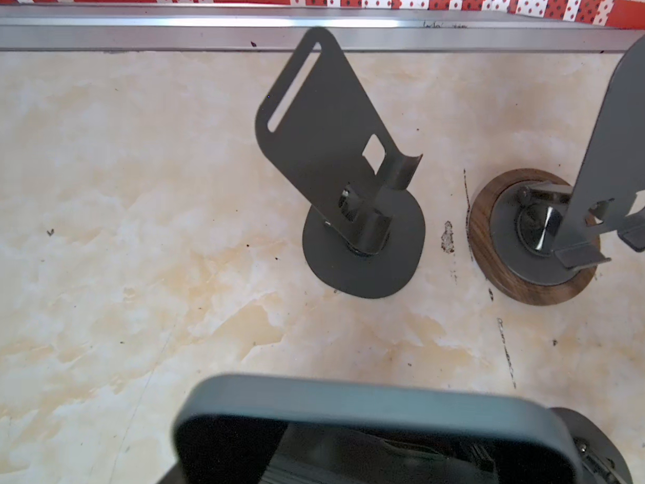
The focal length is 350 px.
Question: Depth to the surface at x=7, y=14, please. I need it in centimeters. Digits only.
Answer: 32

Question: Checking: how far is the surface at x=400, y=309 from my camera right now? I need it in centimeters. Digits only.
Answer: 23

Question: How far does the camera sit from the surface at x=160, y=239? I need it in centimeters. Digits only.
Answer: 25

Question: I'd like the distance from the camera to the surface at x=207, y=89. I need it in centimeters. Digits only.
Answer: 28

Question: Depth of the surface at x=630, y=390 from the viewer? I need it in centimeters. Digits only.
Answer: 21

Question: Say the depth of the surface at x=502, y=347. I need it in centimeters. Digits only.
Answer: 22

Question: Now find how far the surface at x=207, y=89 is from the surface at x=160, y=239. I need it in centimeters. Digits only.
Answer: 11

Question: Compute the depth of the surface at x=413, y=351 in camera coordinates. I need it in centimeters. Digits only.
Answer: 22

